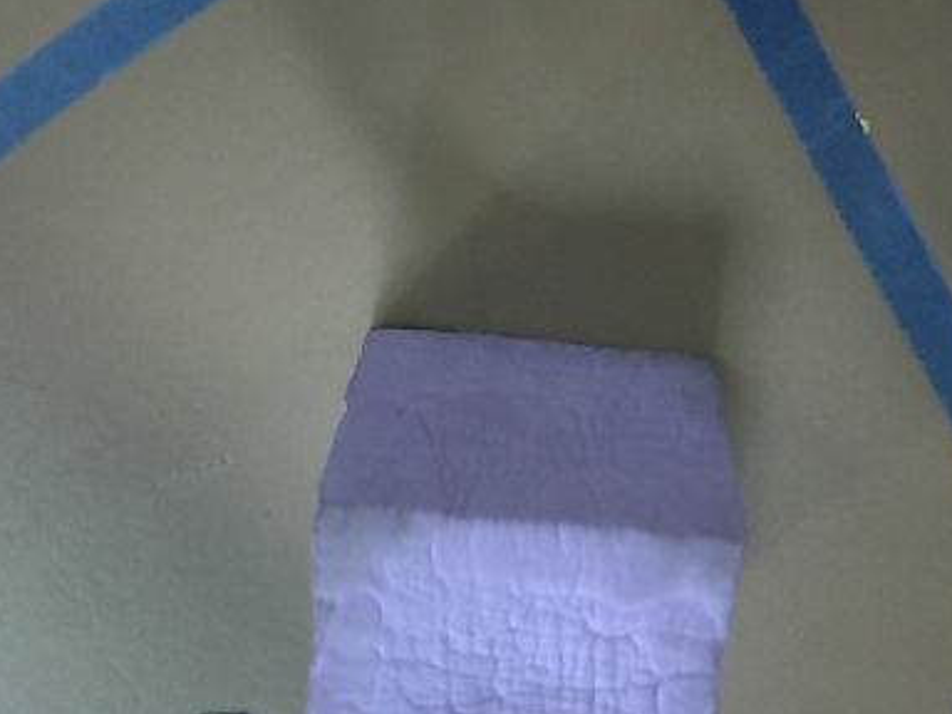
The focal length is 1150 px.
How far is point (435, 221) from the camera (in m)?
0.195
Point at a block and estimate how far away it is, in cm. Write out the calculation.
Location: (531, 526)
Edge pixels: (316, 573), (729, 610)
Size in pixels = sqrt((729 - 316)**2 + (610 - 573)**2) = 415 px
True size ~ 5.6 cm
Distance = focal length * true size / size in pixels = 1150 * 5.6 / 415 = 15.5 cm
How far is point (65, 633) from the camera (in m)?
0.236
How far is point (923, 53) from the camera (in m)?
0.178
